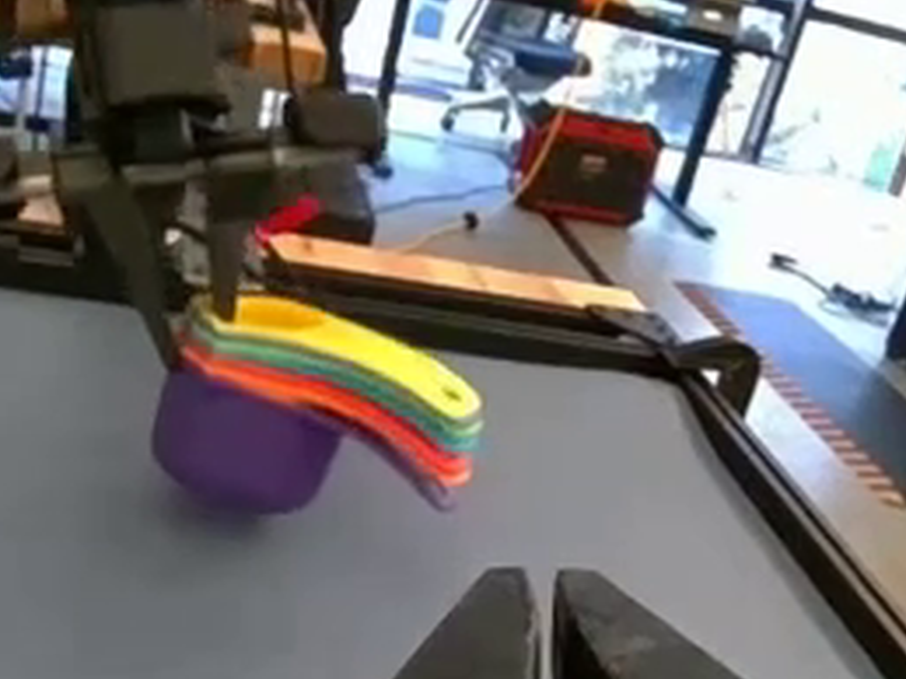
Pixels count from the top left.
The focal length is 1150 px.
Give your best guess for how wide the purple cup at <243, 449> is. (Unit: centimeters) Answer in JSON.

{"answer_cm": 7.3}

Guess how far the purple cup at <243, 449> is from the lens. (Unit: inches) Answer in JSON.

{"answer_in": 19.0}

